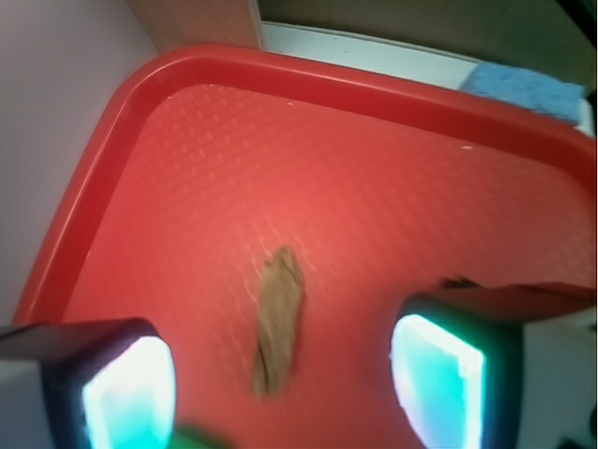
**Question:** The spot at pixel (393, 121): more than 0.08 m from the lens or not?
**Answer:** Yes

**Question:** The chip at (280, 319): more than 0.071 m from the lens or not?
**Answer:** Yes

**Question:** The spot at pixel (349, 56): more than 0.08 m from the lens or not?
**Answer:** Yes

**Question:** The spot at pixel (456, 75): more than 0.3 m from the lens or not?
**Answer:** No

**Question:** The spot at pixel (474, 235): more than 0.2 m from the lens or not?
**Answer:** No

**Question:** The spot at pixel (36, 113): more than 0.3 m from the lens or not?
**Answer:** No

